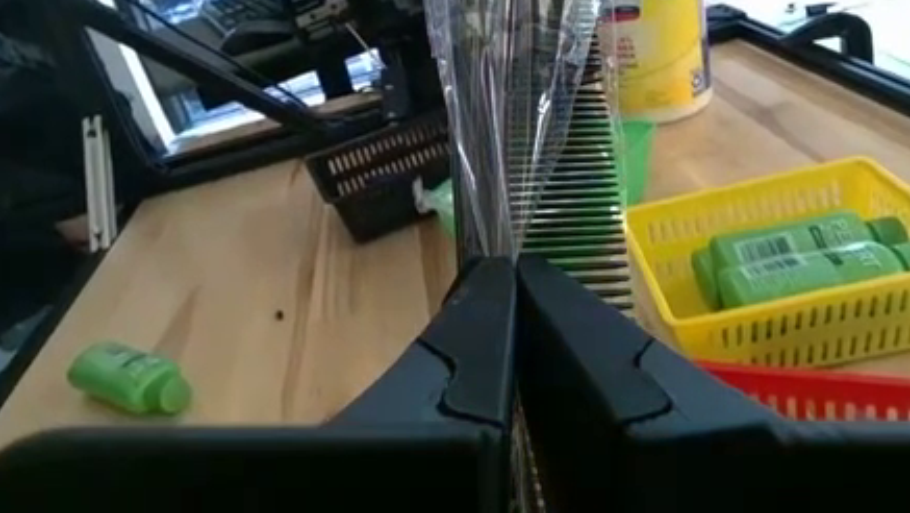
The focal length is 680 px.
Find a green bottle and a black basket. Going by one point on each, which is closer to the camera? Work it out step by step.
Green bottle: at (121, 374), depth: about 44.4 cm
Black basket: at (363, 163), depth: about 66.5 cm
Comparison: 44.4 < 66.5
Closer: green bottle
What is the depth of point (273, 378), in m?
0.447
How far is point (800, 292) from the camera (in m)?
0.319
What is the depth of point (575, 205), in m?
0.117
